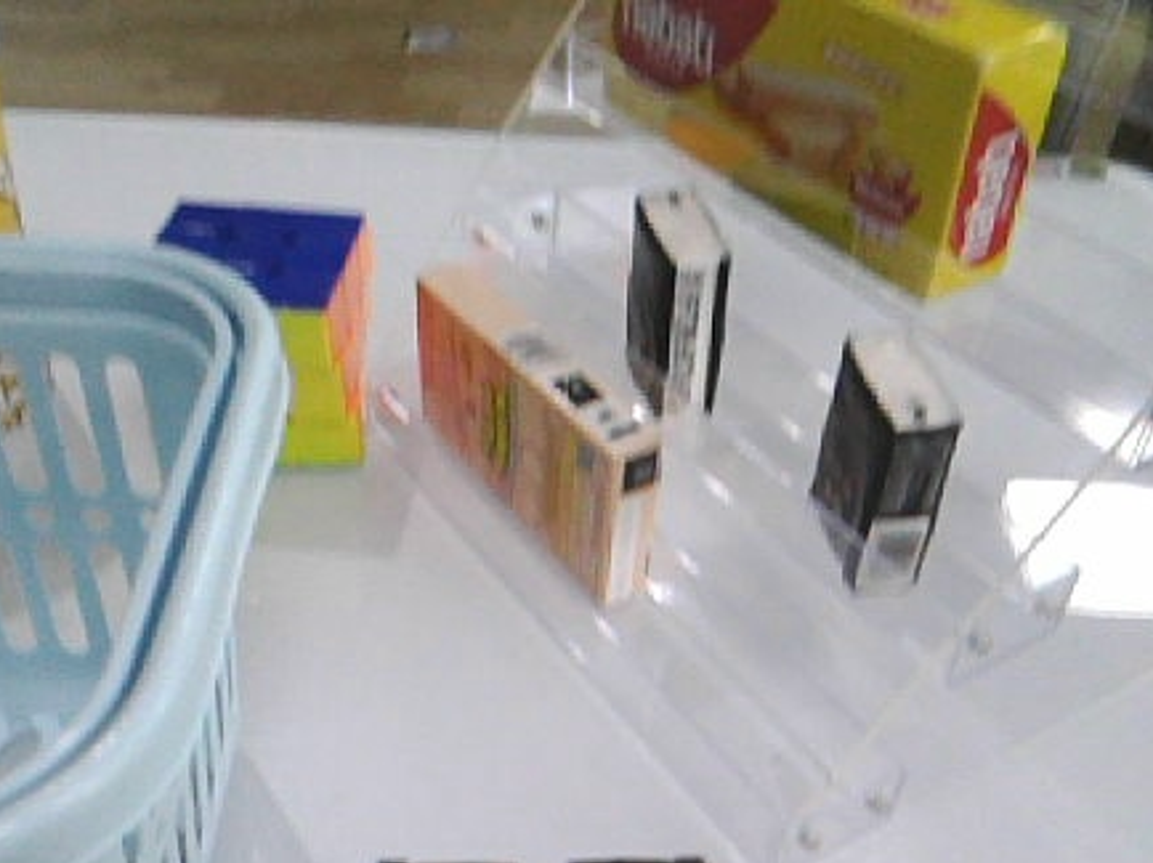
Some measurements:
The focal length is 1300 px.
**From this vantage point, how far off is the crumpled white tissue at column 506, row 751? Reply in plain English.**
I'd need a view that shows the crumpled white tissue, and this one doesn't.

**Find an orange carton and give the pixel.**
column 540, row 428

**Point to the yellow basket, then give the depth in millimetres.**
I don't see any yellow basket in this image.

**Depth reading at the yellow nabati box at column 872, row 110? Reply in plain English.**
The depth is 434 mm.

